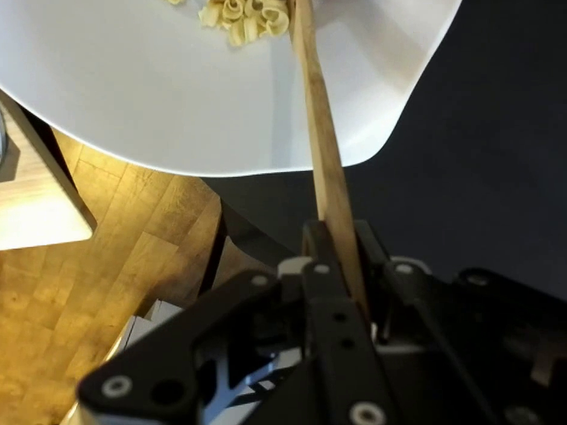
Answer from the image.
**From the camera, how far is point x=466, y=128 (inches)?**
~17.4 in

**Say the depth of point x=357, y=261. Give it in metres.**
~0.151 m

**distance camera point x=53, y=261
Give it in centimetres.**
~186.8 cm

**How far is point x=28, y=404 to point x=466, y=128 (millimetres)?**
~3485 mm

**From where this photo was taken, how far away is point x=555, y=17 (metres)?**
~0.365 m

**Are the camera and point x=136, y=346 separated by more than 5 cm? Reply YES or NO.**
YES

